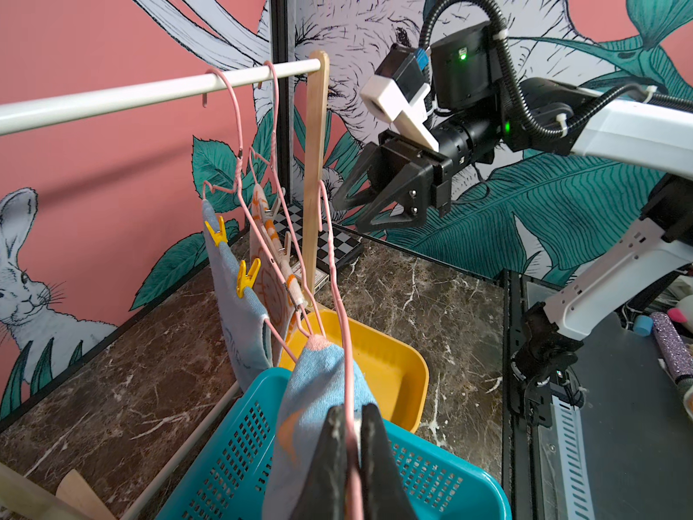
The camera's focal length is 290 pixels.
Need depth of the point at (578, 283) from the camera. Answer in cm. 45.9
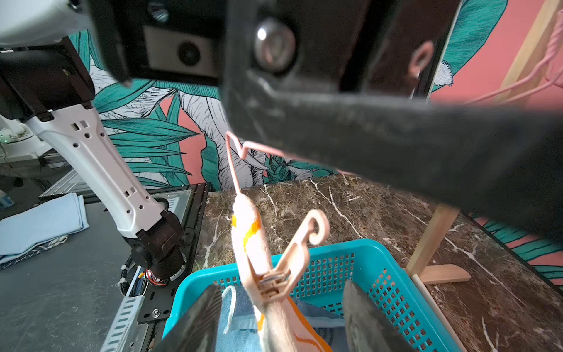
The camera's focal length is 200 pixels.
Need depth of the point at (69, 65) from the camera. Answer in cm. 25.8
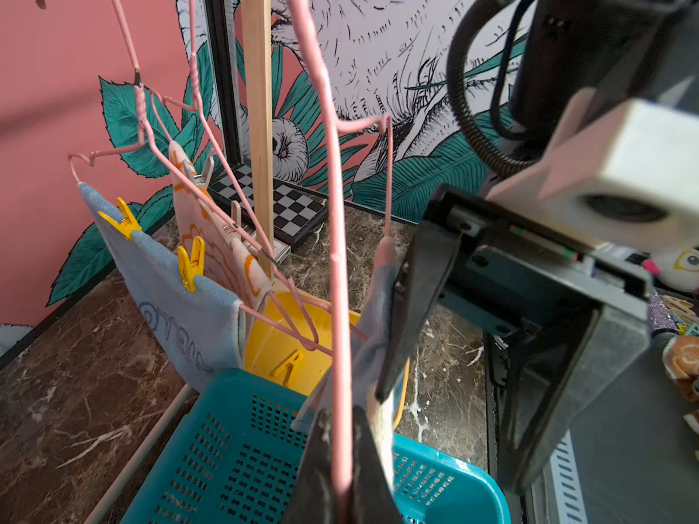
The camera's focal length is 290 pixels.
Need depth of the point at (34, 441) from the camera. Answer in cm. 36.0
